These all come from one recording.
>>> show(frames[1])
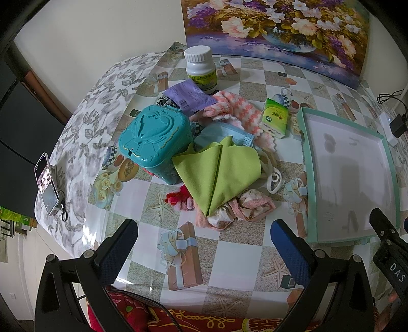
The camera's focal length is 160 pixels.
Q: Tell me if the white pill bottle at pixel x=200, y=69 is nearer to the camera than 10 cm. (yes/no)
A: No.
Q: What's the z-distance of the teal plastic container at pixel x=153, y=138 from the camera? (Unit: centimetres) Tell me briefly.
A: It's 17.3 cm away.
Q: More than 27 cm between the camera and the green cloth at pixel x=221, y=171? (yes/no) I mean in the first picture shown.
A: No.
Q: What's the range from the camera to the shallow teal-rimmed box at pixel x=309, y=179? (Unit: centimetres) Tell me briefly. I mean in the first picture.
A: It's about 20.9 cm away.
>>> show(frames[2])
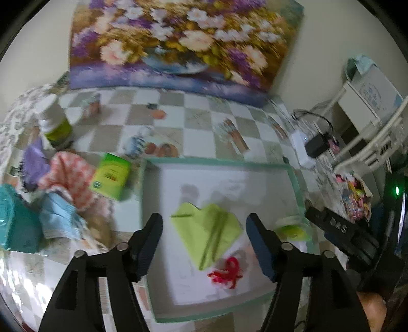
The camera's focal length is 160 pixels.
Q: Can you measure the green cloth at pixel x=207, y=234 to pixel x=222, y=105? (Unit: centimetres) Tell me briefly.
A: It's about 32.5 cm.
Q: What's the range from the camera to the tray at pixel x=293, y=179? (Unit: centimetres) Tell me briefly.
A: About 29.9 cm from the camera.
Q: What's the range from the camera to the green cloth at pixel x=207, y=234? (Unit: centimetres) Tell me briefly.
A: Maybe 19.5 cm.
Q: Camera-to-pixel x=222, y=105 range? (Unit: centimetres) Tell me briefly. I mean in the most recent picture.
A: Somewhere near 38.3 cm.
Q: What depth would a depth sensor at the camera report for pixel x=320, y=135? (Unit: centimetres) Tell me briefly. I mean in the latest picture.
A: About 31.3 cm from the camera.
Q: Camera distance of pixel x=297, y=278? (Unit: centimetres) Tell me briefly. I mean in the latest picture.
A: Its depth is about 5.0 cm.
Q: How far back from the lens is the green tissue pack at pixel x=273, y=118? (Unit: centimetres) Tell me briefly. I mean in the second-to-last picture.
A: Roughly 23.6 cm.
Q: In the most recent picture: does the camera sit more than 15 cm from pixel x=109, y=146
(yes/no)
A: Yes.
